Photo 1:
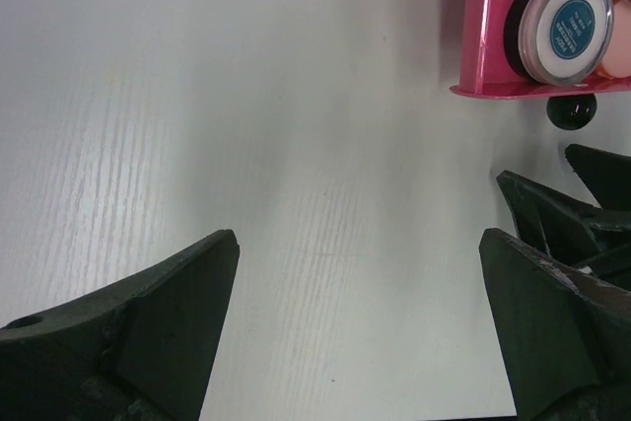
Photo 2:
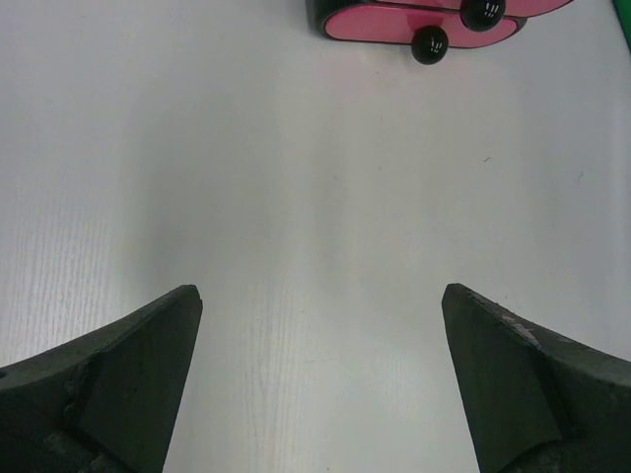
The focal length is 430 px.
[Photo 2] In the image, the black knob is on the right.
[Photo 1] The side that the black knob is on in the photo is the right.
